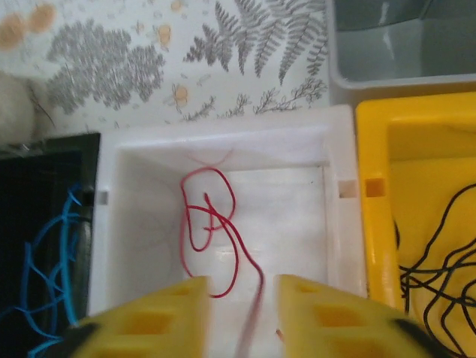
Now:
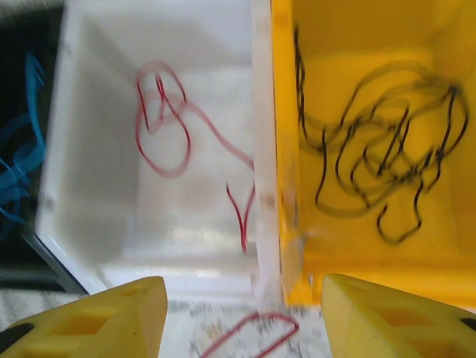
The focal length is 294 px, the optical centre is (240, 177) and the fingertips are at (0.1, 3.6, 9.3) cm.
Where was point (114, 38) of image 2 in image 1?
[157, 162]
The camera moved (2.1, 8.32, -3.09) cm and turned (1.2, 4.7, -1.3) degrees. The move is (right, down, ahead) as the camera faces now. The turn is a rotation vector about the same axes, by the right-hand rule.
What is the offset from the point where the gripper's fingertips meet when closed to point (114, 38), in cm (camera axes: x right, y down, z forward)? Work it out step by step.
Same point in image 1: (157, 162)
Lens distortion: small
With the camera's turn undone = (157, 162) rotated by (-1.2, -4.7, 1.3) degrees = (131, 166)
Disparity in y = 166 - 38 = 128 px
Pixels from centre = 166 - 177 = -11 px
Depth = (focal length × move down - pixels from centre × move ahead) / disparity = (294 × 8.32 - (-11) × (-3.09)) / 128 = (2446.08 - 33.99) / 128 = 2412.09 / 128 = 18.8 cm
Right of the camera = (x - centre x) × depth / focal length = (114 - 240) × 18.8 / 294 = -8.1 cm
Down from the camera = (y - centre y) × depth / focal length = (38 - 177) × 18.8 / 294 = -8.9 cm
From the fingertips = (right, down, depth) - fingertips = (-8.1, -8.9, 18.8) - (0.1, 3.6, 9.3) = (-8.2, -12.5, 9.5) cm
Would closing now pinch that exact spot? no
